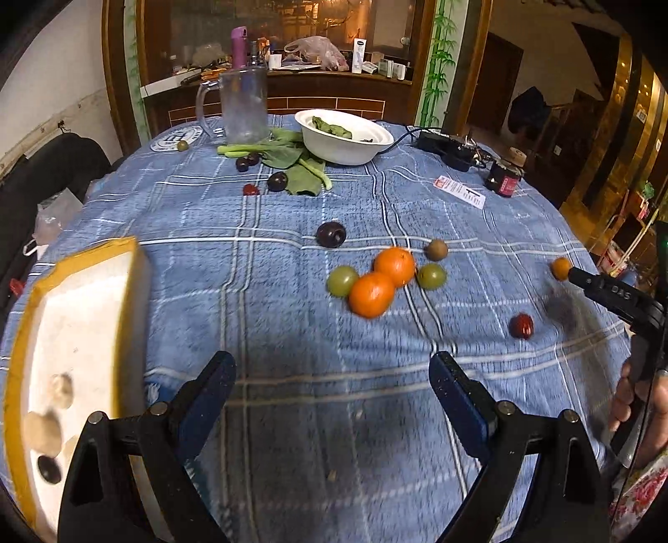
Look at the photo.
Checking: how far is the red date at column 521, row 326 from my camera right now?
I'd estimate 7.3 inches.
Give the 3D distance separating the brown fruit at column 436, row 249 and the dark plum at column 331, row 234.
I'd say 4.1 inches.
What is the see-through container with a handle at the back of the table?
A clear jug
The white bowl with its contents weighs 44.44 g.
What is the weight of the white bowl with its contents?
44.44 g
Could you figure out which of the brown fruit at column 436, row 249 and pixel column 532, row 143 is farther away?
Pixel column 532, row 143, I'd say.
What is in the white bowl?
There are some green leaves in the white bowl.
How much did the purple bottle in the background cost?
I can't tell the price of the bottle from the photo.
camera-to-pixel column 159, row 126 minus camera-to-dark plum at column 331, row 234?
25.0 inches.
